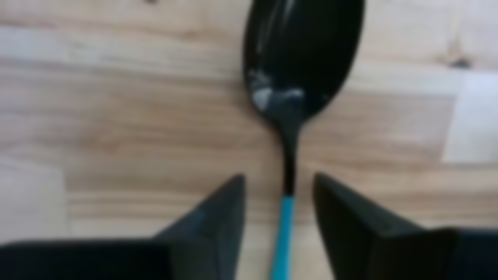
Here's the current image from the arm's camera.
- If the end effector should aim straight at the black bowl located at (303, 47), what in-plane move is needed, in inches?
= 0.3 to the right / 2.2 up
